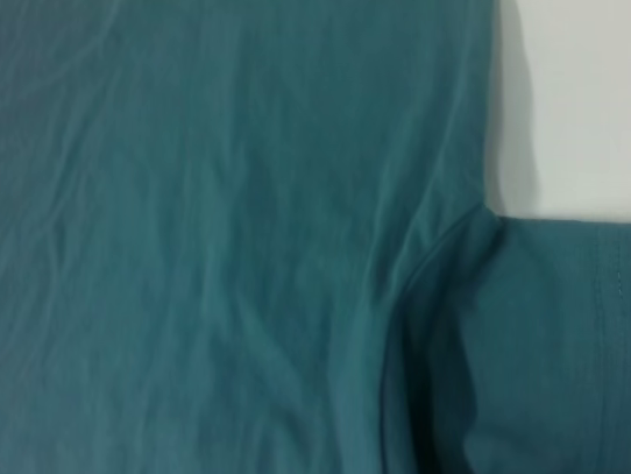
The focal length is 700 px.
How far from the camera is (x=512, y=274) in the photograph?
9.19 inches

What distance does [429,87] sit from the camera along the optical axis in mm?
281

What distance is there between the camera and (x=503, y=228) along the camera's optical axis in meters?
0.242

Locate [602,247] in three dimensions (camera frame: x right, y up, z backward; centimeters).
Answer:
(9.1, -0.3, -22.3)

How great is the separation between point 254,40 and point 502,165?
163 mm

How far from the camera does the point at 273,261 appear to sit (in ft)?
0.955

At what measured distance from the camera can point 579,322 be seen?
217 millimetres

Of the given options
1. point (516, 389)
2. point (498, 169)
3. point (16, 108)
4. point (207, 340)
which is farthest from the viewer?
point (16, 108)

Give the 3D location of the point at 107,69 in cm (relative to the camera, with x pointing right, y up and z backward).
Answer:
(-12.4, 10.1, -42.9)

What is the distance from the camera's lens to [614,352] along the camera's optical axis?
20.9 centimetres

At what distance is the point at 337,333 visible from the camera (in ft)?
0.845

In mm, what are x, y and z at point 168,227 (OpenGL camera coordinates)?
(-70, 4, -338)

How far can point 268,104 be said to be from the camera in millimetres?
333

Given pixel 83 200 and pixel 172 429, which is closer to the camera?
pixel 172 429

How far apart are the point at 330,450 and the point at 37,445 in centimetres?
15.8

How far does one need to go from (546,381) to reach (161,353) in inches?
6.51

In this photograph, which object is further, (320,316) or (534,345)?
(320,316)

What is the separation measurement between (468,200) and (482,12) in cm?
8.9

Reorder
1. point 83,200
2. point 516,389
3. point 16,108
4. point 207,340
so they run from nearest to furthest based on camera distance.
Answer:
point 516,389 → point 207,340 → point 83,200 → point 16,108

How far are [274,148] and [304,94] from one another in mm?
29

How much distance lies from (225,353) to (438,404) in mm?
96

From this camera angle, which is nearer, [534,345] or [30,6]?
[534,345]

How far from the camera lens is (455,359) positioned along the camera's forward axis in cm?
23.1
